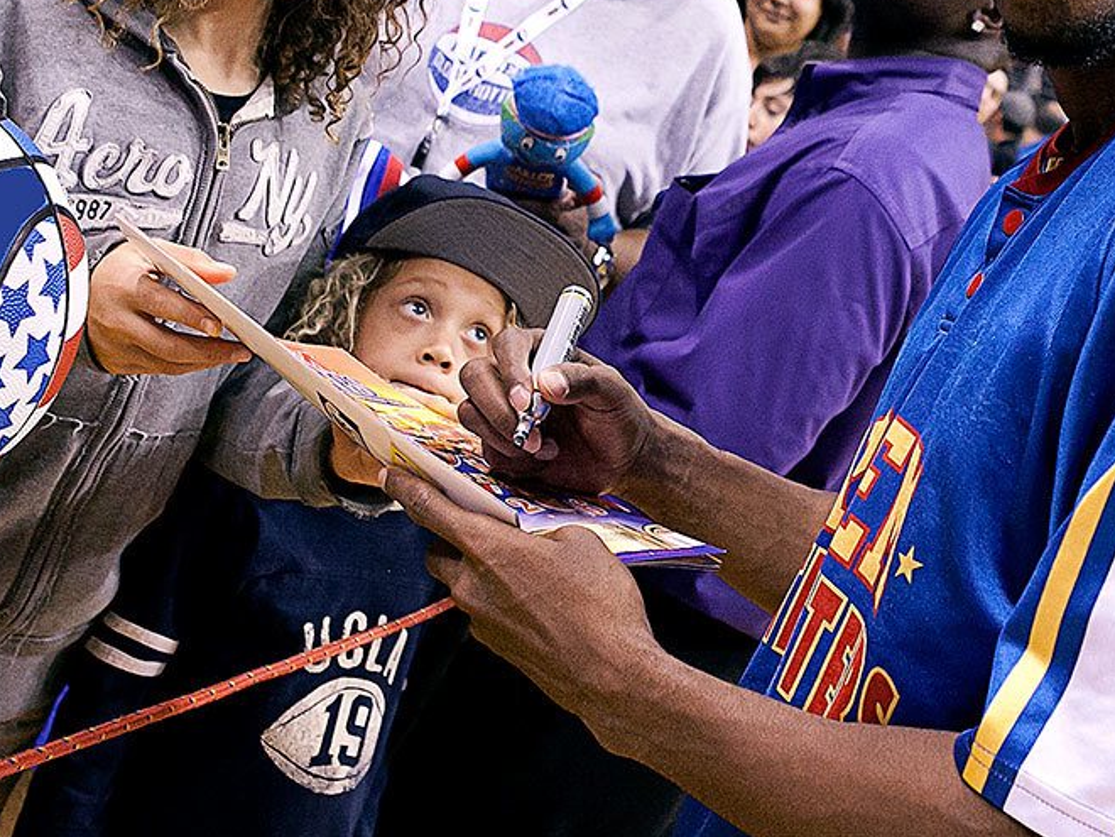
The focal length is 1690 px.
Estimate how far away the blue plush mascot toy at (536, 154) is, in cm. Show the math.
Edge pixels: (456, 157), (615, 234)
Actual size ≈ 30.5 cm
Size in the image = √((615 − 456)² + (234 − 157)²) = 177 px
Distance = focal length × actual size / size in the image = 1690 × 30.5 / 177 = 291.2 cm
